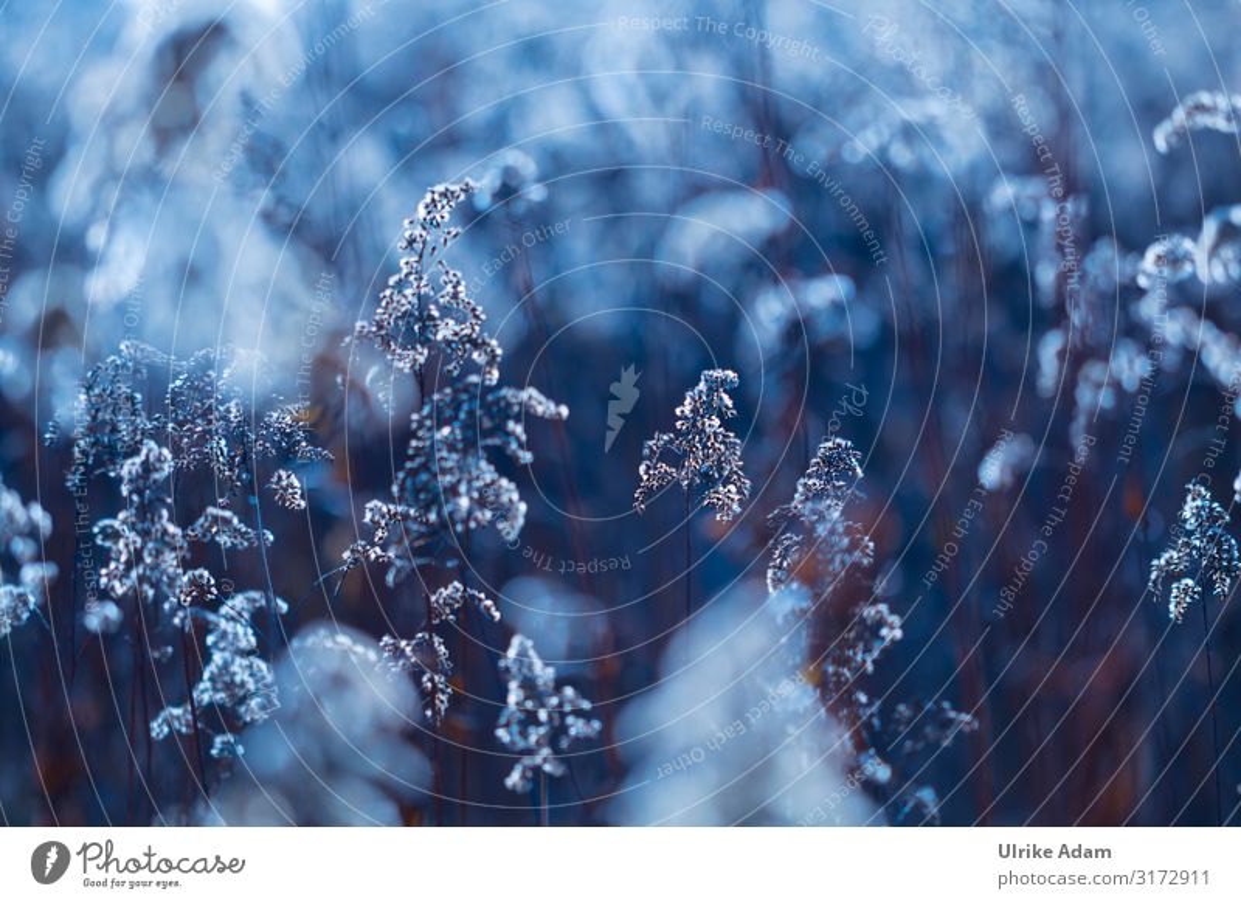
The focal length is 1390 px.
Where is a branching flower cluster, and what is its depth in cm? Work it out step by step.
Position in the image: (163, 542)
Endpoints: (157, 352), (216, 756)
Size in the image = sqrt((216 - 157)**2 + (756 - 352)**2) = 408 px
Actual size ~ 16.0 cm
Depth = focal length * actual size / size in the image = 1390 * 16.0 / 408 = 54.5 cm
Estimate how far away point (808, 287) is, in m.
0.550
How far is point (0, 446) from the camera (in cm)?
54.8
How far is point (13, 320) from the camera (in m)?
0.549
